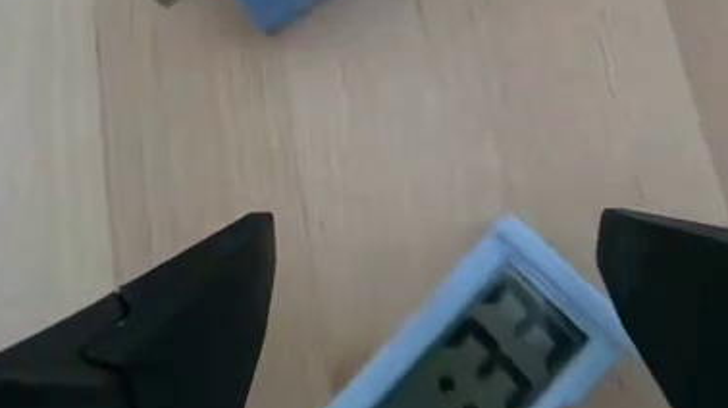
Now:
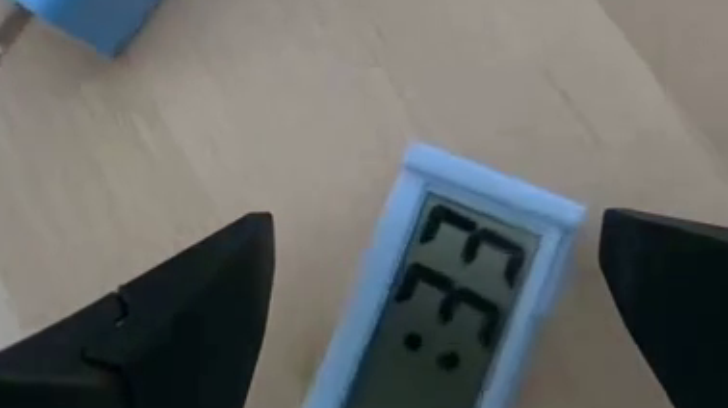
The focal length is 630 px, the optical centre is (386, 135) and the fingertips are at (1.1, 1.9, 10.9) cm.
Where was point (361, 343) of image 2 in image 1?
[402, 369]
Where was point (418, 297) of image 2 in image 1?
[465, 348]
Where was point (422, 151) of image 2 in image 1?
[515, 225]
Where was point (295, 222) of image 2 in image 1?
[377, 239]
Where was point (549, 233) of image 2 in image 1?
[597, 340]
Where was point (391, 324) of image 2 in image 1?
[434, 362]
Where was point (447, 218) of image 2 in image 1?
[515, 291]
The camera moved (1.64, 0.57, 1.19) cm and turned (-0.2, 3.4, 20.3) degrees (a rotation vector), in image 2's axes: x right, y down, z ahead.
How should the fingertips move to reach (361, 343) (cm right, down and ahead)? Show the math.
Same point in image 1: (402, 369)
Lens distortion: small
With the camera's turn undone = (402, 369) rotated by (0.2, -3.4, -20.3) degrees = (445, 352)
Disparity in x = 445 - 361 = 84 px
Pixels from centre = 445 - 386 = 59 px
Depth = (focal length * move right - pixels from centre * move ahead) / disparity = (630 * 1.64 - 59 * 1.19) / 84 = (1033.2 - 70.21) / 84 = 962.99 / 84 = 11.5 cm
Right of the camera = (x - centre x) * depth / focal length = (361 - 386) * 11.5 / 630 = -0.5 cm
Down from the camera = (y - centre y) * depth / focal length = (343 - 135) * 11.5 / 630 = 3.8 cm
Offset = (right, down, depth) - fingertips = (-0.5, 3.8, 11.5) - (1.1, 1.9, 10.9) = (-1.6, 1.9, 0.6) cm
If I closed now, would that point be between the fingertips? no
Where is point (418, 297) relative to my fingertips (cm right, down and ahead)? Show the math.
Same point in image 1: (465, 348)
Lens distortion: small
With the camera's turn undone = (465, 348) rotated by (0.2, -3.4, -20.3) degrees = (496, 310)
Disparity in x = 496 - 418 = 78 px
Pixels from centre = 496 - 386 = 110 px
Depth = (focal length * move right - pixels from centre * move ahead) / disparity = (630 * 1.64 - 110 * 1.19) / 78 = (1033.2 - 130.9) / 78 = 902.3 / 78 = 11.6 cm
Right of the camera = (x - centre x) * depth / focal length = (418 - 386) * 11.6 / 630 = 0.6 cm
Down from the camera = (y - centre y) * depth / focal length = (297 - 135) * 11.6 / 630 = 3.0 cm
Offset = (right, down, depth) - fingertips = (0.6, 3.0, 11.6) - (1.1, 1.9, 10.9) = (-0.5, 1.1, 0.7) cm
If I closed now, would that point be between the fingertips? maybe
